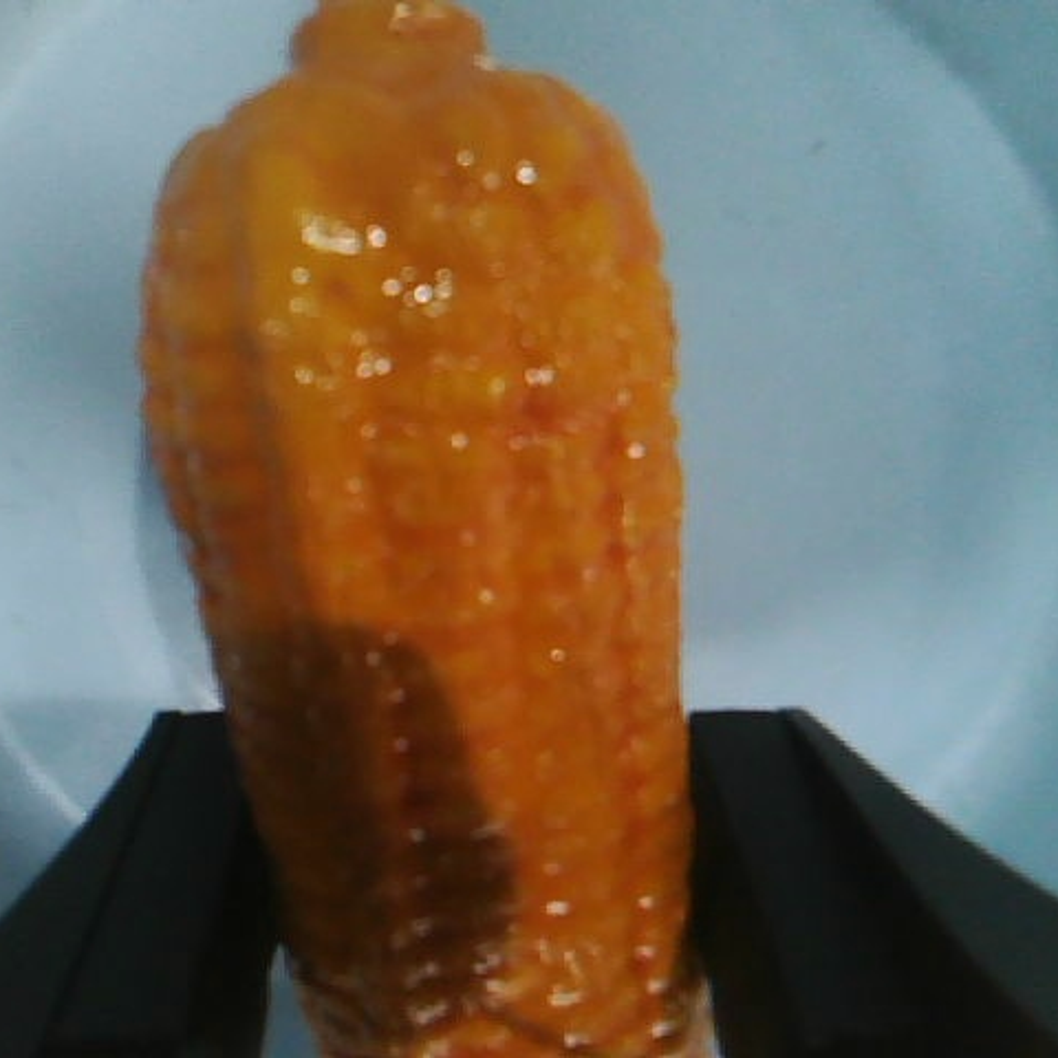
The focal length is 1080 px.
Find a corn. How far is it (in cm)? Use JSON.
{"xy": [424, 441], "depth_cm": 7.6}
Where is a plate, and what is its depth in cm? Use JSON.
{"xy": [913, 329], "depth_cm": 13.9}
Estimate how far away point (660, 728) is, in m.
0.092
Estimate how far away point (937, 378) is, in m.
0.140
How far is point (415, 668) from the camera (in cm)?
8.1
